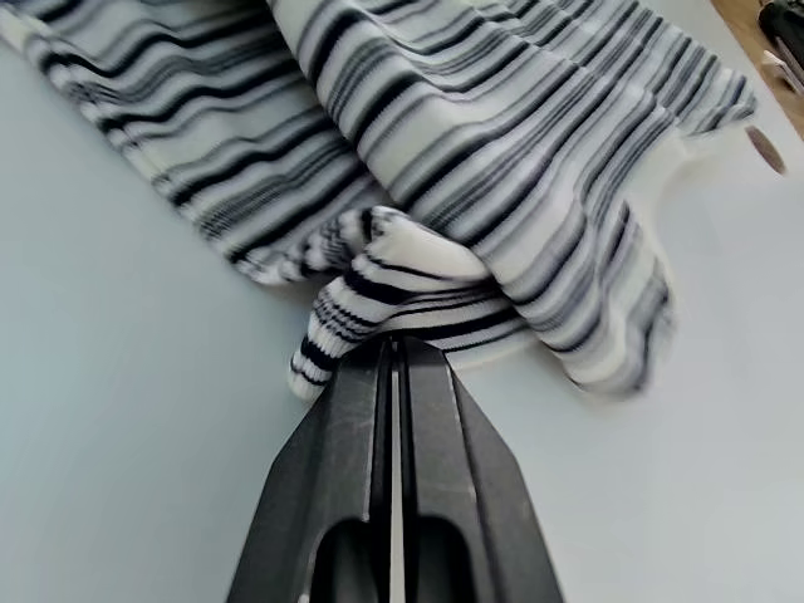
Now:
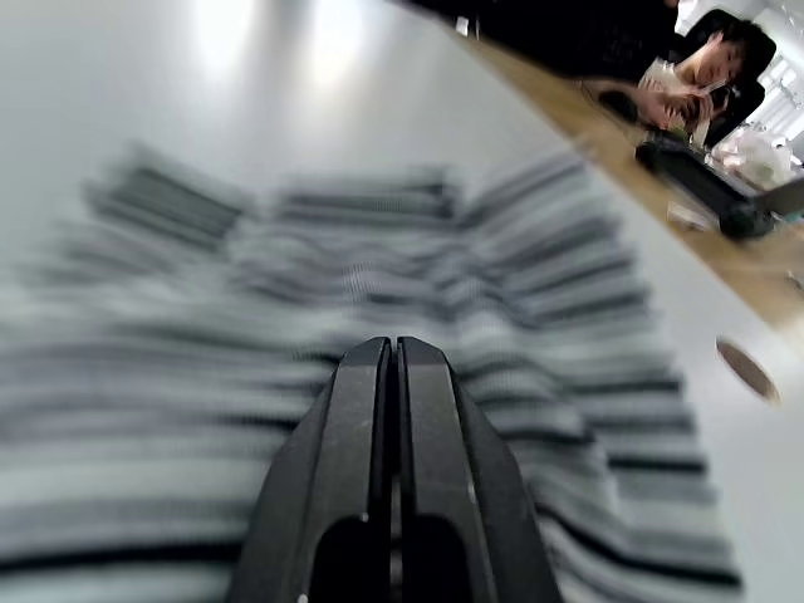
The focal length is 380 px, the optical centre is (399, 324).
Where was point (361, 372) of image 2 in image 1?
on the gripper
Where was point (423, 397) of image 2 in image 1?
on the gripper
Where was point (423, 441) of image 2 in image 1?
on the gripper
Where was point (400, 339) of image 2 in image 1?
on the gripper
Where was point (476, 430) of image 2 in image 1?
on the gripper
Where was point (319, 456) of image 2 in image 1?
on the gripper
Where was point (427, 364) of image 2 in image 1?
on the gripper
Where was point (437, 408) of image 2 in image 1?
on the gripper
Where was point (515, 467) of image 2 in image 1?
on the gripper
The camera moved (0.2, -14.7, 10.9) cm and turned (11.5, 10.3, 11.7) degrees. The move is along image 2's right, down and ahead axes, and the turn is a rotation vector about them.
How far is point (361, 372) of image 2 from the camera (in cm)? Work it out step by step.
In image 1: it moves with the camera, so can't triangulate
Depth ≈ 7.9 cm
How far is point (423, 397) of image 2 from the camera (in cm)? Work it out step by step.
In image 1: it moves with the camera, so can't triangulate
Depth ≈ 6.9 cm
